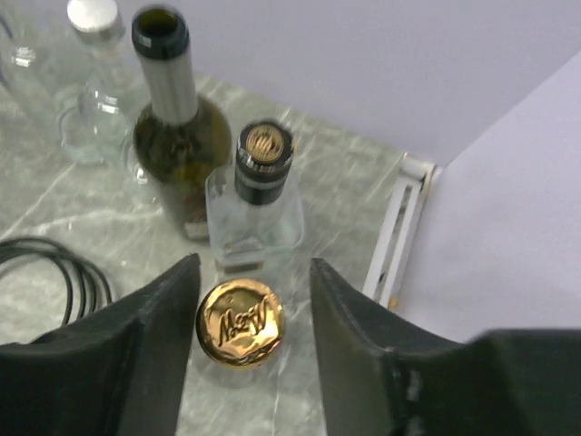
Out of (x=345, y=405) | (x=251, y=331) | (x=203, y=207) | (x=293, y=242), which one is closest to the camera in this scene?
(x=345, y=405)

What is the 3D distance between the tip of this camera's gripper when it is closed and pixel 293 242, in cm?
12.9

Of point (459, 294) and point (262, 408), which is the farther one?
point (262, 408)

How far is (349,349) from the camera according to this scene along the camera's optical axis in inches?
2.92

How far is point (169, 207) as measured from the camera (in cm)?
35.2

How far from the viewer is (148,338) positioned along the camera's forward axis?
0.276ft

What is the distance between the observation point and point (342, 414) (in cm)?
8.2

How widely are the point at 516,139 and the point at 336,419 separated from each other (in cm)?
37.2

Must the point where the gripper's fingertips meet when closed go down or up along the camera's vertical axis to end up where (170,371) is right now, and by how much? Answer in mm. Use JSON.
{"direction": "down", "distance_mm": 23}

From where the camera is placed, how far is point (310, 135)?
519 millimetres

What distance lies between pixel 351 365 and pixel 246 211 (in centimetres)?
17.7

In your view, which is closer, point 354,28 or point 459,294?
point 459,294

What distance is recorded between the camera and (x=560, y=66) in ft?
1.17

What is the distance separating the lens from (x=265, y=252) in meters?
0.28

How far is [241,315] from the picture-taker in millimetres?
123

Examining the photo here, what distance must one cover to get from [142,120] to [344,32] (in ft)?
0.78

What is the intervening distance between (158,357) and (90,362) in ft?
0.12

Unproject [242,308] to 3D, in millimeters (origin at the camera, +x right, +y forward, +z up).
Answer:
(-15, 124, -28)

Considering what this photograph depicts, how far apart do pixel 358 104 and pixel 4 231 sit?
1.436 feet

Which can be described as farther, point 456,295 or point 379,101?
point 379,101

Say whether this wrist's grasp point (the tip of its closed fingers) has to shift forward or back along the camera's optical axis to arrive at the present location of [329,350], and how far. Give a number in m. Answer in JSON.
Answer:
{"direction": "back", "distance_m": 0.051}

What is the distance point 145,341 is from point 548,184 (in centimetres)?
32.0

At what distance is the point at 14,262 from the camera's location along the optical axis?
1.363ft

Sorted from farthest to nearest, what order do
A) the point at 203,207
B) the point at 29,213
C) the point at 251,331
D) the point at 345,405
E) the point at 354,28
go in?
the point at 29,213
the point at 354,28
the point at 203,207
the point at 251,331
the point at 345,405

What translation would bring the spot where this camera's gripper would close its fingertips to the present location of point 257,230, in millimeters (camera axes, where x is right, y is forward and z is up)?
(-8, 113, 10)

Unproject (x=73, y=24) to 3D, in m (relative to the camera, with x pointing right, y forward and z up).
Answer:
(-0.142, 0.247, 0.127)

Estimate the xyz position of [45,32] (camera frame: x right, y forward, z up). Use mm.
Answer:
(-209, 320, 158)
